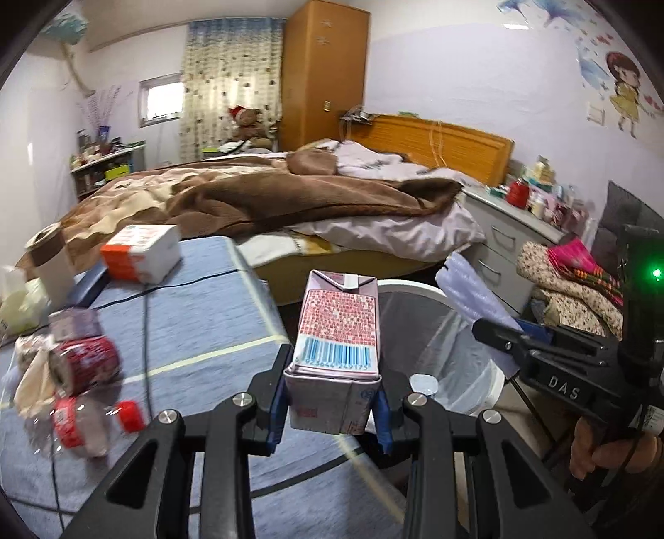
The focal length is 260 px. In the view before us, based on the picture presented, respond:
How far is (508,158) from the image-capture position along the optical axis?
83.9cm

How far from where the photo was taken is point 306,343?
9.4 cm

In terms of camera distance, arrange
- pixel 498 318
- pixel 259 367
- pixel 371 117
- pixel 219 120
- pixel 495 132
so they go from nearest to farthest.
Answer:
pixel 498 318 → pixel 259 367 → pixel 495 132 → pixel 371 117 → pixel 219 120

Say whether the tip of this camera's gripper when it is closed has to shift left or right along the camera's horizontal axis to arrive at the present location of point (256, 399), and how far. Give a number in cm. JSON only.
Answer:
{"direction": "left", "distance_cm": 2.3}

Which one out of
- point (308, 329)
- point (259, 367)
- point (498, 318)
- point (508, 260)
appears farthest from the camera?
point (508, 260)

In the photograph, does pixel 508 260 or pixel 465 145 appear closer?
pixel 508 260

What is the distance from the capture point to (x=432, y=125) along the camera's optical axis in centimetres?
116.9

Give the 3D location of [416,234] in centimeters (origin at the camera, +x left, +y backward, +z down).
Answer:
(-27.6, -75.9, -16.3)

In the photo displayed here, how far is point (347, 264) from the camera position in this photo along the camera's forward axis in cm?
75.5

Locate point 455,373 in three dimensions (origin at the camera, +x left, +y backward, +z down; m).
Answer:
(-0.197, -0.347, 0.136)

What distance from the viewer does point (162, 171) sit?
1.310m

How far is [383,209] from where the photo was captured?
741mm

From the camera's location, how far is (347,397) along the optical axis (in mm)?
86

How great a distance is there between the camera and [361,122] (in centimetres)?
162.1

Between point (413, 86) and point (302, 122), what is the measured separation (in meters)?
0.908

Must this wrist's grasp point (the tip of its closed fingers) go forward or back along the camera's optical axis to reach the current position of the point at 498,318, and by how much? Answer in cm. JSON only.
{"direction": "forward", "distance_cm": 3.1}

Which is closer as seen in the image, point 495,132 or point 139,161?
point 495,132

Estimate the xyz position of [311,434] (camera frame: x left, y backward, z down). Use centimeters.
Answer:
(1.5, -19.4, 12.8)

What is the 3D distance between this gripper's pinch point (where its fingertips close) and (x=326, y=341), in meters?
0.036

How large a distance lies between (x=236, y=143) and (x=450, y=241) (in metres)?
2.160

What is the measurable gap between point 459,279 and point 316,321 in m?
0.139

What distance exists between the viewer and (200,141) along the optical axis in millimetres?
1993

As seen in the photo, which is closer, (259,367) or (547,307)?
(259,367)

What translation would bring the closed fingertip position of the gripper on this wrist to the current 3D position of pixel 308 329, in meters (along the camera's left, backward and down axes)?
(0.008, 0.030, -0.018)

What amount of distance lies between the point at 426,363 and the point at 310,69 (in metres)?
2.122

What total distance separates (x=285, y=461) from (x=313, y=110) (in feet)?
7.075

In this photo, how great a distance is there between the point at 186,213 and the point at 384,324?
0.623 metres
